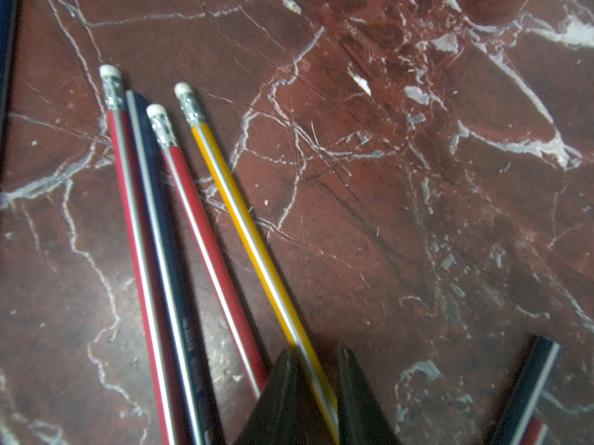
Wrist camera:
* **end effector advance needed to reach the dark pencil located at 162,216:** 2.7 cm.
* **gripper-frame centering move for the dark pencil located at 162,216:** 6.3 cm left, 4.4 cm up.
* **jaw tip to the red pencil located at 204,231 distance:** 6.5 cm.
